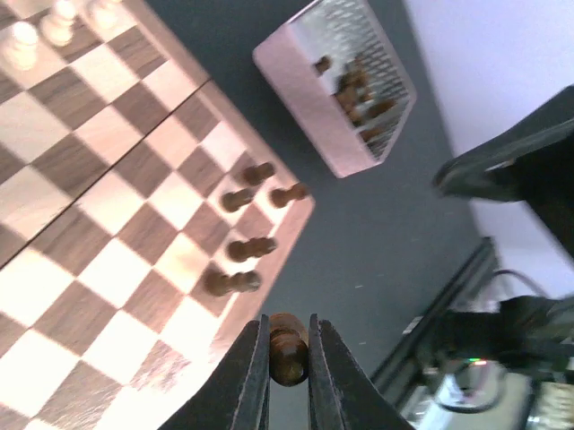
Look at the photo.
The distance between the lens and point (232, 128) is 283 mm.
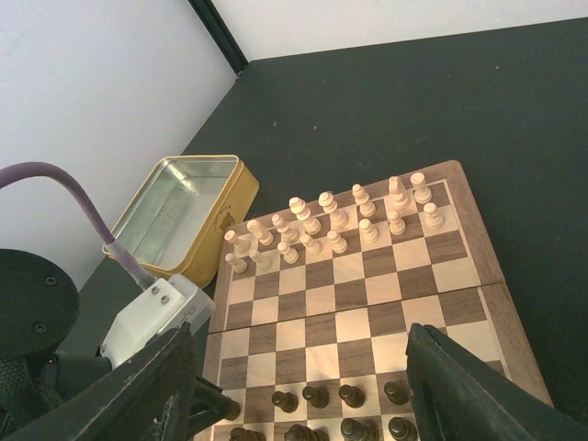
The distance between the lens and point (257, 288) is 391 mm.
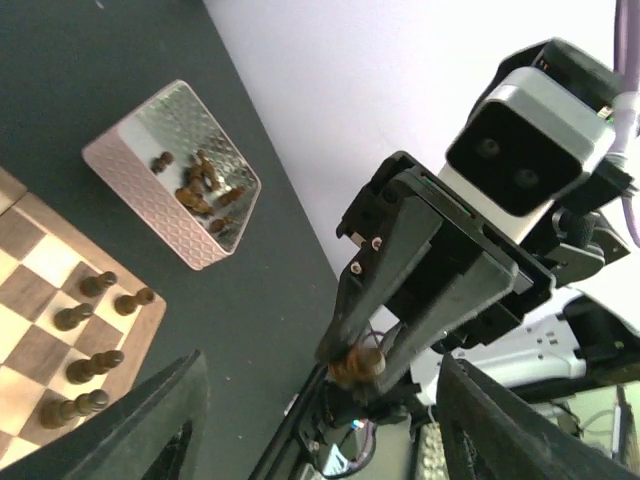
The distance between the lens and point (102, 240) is 355 mm.
